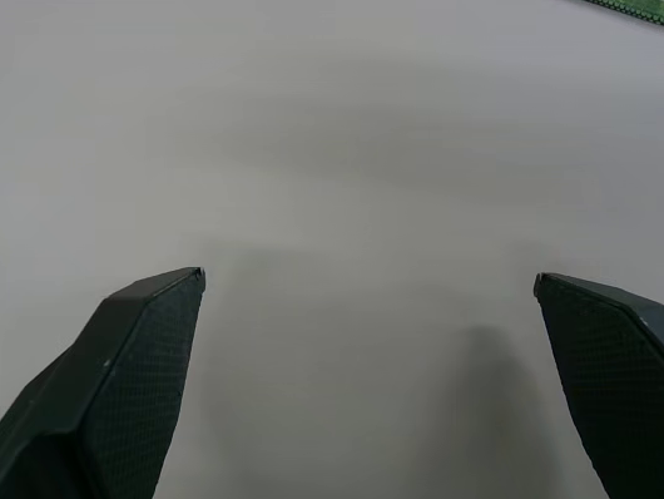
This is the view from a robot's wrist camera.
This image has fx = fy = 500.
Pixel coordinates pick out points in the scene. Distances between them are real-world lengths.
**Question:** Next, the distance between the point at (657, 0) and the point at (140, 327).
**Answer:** 21.5 cm

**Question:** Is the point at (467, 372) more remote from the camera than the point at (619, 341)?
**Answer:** yes

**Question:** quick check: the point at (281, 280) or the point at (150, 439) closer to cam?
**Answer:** the point at (150, 439)

